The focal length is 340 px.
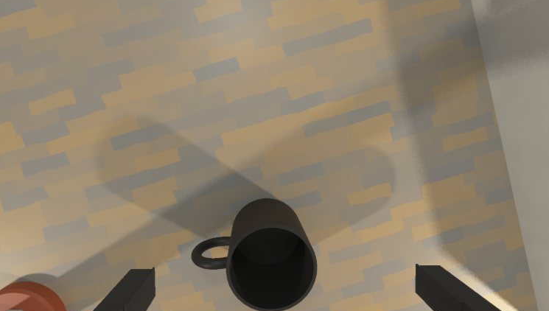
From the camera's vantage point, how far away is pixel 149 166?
0.379 metres

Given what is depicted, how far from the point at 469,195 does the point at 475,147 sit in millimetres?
57

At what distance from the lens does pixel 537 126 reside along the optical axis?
0.348m

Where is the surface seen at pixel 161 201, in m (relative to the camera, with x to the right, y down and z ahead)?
(-0.127, 0.052, 0.384)

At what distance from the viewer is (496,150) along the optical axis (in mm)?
405

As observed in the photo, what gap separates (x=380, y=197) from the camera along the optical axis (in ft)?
1.318

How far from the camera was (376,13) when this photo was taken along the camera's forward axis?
1.242 feet

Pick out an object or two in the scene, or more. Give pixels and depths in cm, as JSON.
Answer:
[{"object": "mug", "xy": [264, 256], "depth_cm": 39.6}]

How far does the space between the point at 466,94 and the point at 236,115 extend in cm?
26.0

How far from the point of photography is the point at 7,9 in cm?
35.1

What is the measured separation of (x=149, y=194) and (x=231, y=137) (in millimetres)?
111

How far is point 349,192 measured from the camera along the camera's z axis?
399 mm

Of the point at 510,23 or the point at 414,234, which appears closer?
the point at 510,23

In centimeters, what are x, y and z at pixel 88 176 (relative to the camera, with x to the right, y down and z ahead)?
(-20.7, 2.3, 37.5)

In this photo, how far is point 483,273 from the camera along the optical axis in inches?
16.58

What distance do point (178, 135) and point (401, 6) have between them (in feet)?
0.929
